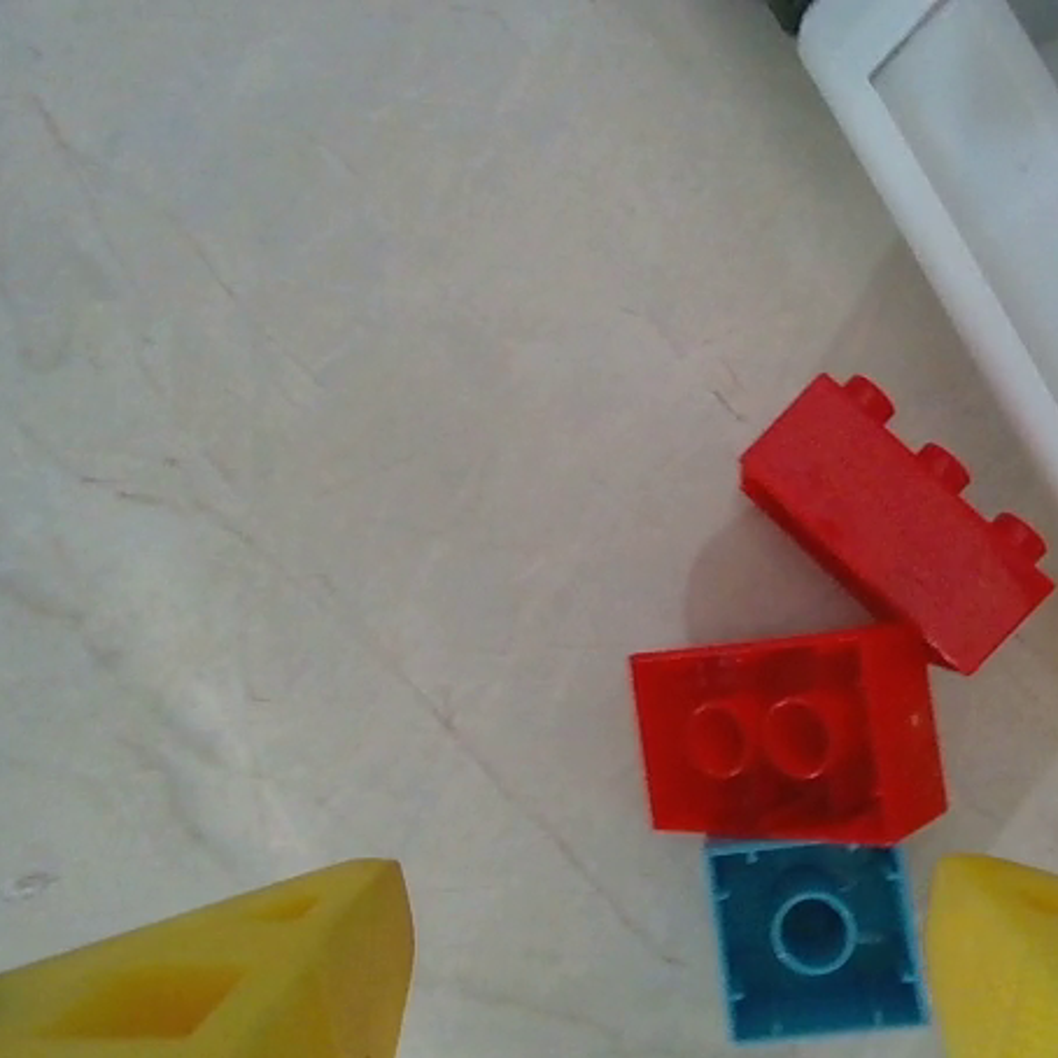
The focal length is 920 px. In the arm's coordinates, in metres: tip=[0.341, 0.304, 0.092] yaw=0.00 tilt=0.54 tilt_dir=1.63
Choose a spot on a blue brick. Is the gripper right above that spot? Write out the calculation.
Blue brick: pixel (809, 914)
Where the gripper would land: (677, 796)
Offset right in the image: about 0.021 m
Offset up in the image: about -0.018 m
Image right, in the arm's axes = (cos(yaw), sin(yaw)) = (cos(0.00), sin(0.00)) = (1.000, 0.000)
Image up, in the arm's axes = (-sin(yaw), cos(yaw)) = (0.000, 1.000)
Move = offset right * image right + offset up * image up = 0.021 * (1.000, 0.000) + (-0.018) * (0.000, 1.000) = (0.021, -0.018) m
Goal = tip + move = (0.341, 0.304) + (0.021, -0.018) = (0.362, 0.286) m
Length of the move = sqrt(0.021^2 + (-0.018)^2) = 0.028 m
Lined up (within 0.02 m)? 0.028 >= 0.02, so no
